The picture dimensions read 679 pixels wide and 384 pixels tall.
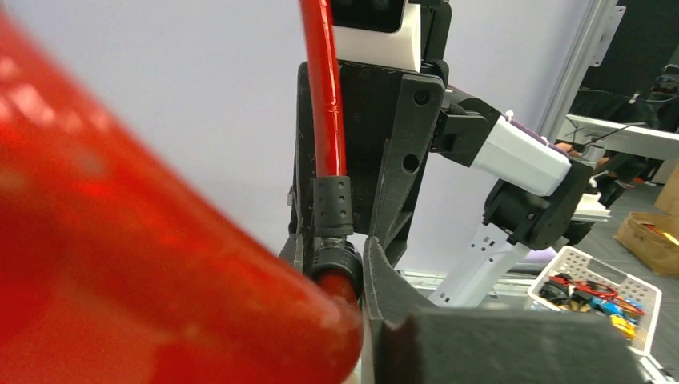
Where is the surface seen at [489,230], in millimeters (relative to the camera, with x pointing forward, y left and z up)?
(484, -210, -50)

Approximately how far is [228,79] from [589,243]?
315.4cm

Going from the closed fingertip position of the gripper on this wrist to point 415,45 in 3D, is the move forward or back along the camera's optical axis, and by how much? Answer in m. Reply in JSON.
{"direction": "forward", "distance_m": 0.041}

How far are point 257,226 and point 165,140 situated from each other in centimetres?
26.8

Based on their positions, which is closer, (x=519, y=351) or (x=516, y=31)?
(x=519, y=351)

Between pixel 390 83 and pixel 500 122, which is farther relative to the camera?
pixel 500 122

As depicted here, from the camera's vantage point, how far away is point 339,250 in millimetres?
129

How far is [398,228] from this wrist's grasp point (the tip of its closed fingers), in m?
0.047

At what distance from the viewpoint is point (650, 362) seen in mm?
707

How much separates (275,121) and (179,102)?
0.616 feet

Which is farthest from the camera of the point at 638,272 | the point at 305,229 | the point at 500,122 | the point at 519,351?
the point at 638,272

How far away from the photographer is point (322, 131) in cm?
14.3

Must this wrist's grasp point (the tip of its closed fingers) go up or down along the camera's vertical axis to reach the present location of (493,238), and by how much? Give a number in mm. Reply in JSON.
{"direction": "down", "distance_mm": 40}

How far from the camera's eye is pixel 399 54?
0.593 feet

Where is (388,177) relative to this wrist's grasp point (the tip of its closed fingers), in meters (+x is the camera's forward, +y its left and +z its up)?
(0.020, -0.025, 0.028)

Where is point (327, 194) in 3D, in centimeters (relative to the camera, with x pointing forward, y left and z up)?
(13.8, 0.5, 0.0)

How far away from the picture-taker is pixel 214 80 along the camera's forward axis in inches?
25.80

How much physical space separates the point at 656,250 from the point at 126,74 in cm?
340.6

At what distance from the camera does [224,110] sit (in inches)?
26.89

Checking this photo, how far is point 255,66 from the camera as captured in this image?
0.646 metres

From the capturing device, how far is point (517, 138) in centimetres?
35.6

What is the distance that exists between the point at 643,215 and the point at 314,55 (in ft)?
12.170

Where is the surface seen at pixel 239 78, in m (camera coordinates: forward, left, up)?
(0.656, 0.194, 0.224)

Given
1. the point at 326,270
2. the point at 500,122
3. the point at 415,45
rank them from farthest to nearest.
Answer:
the point at 500,122 > the point at 415,45 > the point at 326,270

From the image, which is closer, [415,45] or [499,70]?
[415,45]

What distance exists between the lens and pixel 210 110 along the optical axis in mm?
682
